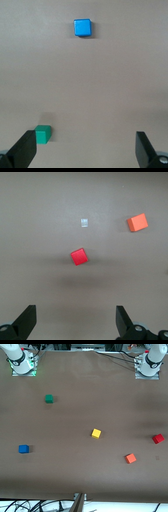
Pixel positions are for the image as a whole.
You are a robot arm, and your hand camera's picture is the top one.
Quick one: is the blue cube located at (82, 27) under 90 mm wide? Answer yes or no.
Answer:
yes
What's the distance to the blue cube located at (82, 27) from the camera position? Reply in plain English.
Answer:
Looking through the camera, the blue cube located at (82, 27) is about 54 cm away.
